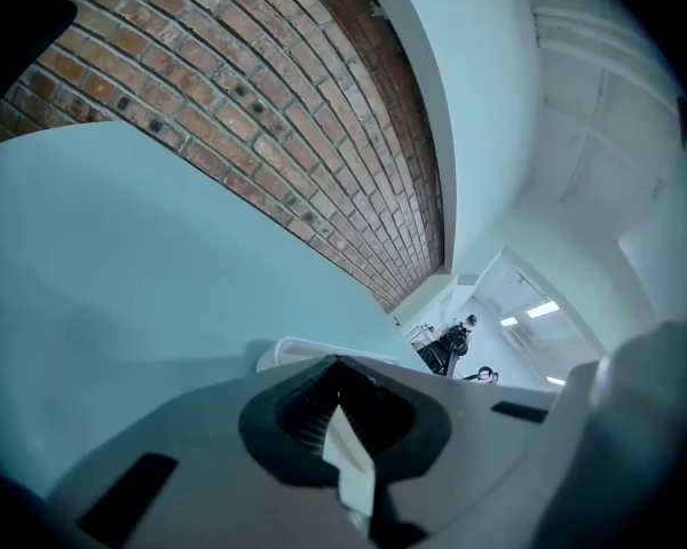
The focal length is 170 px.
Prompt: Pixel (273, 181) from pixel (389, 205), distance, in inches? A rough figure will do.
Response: About 21in

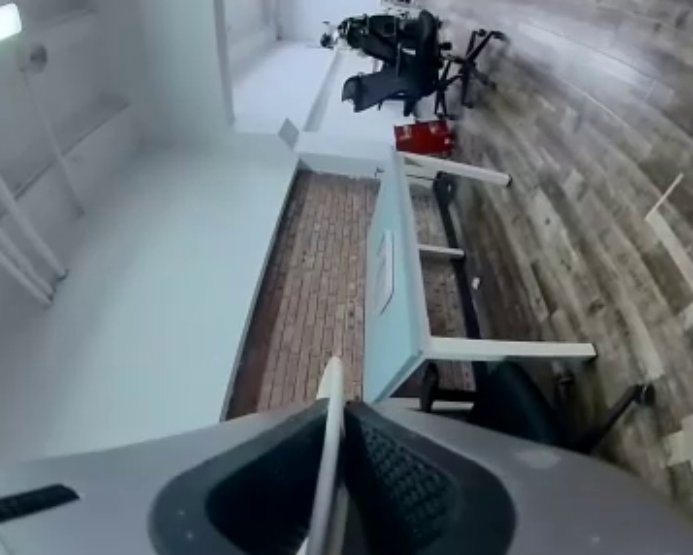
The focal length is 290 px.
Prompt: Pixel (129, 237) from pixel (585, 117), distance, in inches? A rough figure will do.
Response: About 111in

